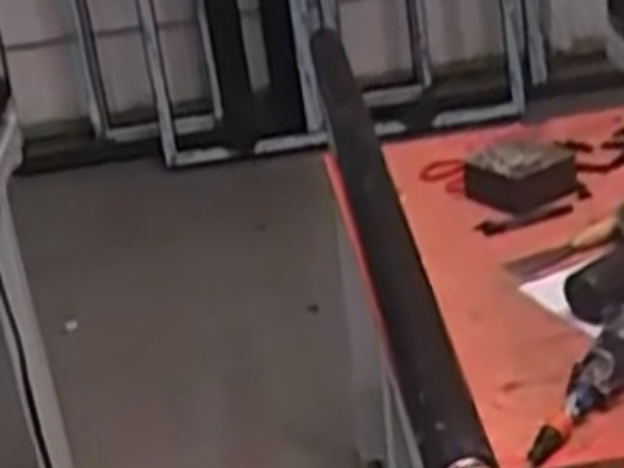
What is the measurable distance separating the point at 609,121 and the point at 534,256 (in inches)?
16.41

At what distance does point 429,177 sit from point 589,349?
56.1 centimetres

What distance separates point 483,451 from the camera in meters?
1.137

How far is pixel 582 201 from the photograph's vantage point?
1.805 metres

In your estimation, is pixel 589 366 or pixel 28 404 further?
pixel 28 404

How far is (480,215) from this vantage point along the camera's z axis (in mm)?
1820

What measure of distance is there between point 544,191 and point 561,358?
0.523 meters

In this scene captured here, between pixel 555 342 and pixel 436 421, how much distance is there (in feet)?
0.915

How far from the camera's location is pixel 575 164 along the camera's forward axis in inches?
73.83

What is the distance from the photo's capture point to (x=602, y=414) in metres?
1.251

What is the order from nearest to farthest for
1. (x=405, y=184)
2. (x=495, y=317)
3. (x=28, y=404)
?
(x=495, y=317), (x=405, y=184), (x=28, y=404)

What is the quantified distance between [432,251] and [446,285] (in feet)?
0.313

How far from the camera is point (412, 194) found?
1823 mm

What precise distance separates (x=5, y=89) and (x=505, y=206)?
1102 millimetres

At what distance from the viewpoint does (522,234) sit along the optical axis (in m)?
1.716

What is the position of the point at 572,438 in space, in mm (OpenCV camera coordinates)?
(252, 197, 1228)

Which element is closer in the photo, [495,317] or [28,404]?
[495,317]

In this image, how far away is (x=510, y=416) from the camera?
1.338 metres

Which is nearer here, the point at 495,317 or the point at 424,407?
the point at 424,407

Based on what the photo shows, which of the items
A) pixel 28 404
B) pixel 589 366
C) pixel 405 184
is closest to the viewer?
pixel 589 366

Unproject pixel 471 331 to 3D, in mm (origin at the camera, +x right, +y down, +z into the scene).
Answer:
(188, 114, 1495)

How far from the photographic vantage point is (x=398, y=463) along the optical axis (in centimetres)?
191.4

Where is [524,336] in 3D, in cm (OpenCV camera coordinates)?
(24.2, 11.6, 144.7)
